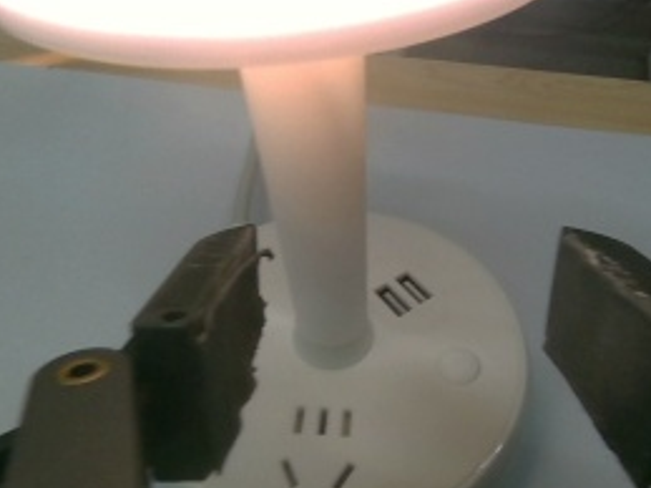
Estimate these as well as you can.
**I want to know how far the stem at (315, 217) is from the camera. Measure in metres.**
0.119

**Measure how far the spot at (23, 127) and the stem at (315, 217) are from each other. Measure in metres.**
0.268

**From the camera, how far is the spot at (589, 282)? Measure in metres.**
0.086

